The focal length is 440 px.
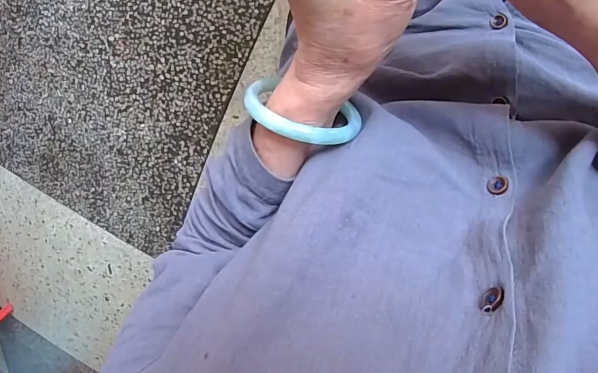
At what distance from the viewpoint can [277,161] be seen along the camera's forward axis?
250mm

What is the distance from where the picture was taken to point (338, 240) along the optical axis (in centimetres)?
19.8

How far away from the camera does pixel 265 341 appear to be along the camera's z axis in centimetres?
17.0

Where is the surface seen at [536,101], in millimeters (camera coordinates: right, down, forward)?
(151, -58, 246)

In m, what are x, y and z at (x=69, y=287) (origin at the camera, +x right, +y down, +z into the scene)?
(-0.985, 0.407, 1.640)

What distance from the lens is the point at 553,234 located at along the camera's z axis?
167mm

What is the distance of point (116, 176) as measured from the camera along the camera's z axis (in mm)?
1270

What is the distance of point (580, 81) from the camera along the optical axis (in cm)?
24.5

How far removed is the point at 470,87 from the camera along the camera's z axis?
257mm

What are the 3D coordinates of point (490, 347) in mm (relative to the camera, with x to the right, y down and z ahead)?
(73, 60, 146)

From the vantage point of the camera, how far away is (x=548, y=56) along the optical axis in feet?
0.84

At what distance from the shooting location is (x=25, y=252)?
1618 millimetres

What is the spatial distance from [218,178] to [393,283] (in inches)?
5.37
